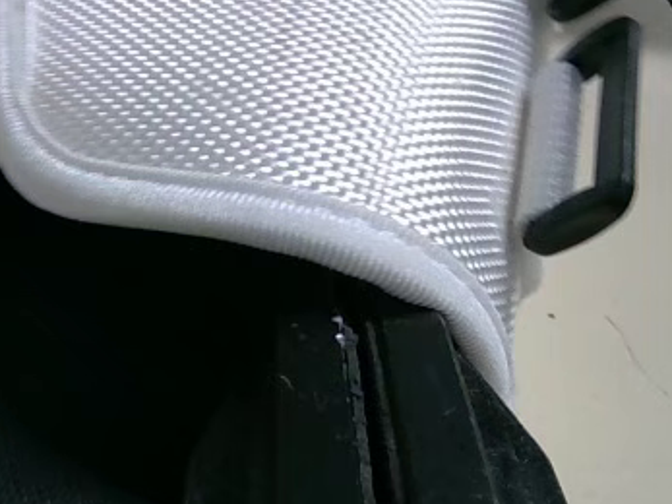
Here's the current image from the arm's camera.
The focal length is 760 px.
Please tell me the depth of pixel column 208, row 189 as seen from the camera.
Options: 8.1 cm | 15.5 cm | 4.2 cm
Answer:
8.1 cm
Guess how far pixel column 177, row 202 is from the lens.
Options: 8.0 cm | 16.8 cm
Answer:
8.0 cm
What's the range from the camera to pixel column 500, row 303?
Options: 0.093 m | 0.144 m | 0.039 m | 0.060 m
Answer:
0.093 m
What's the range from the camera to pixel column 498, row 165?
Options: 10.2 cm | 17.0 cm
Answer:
10.2 cm
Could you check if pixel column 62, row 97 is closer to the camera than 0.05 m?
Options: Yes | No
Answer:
No
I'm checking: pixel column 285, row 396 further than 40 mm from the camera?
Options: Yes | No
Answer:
Yes
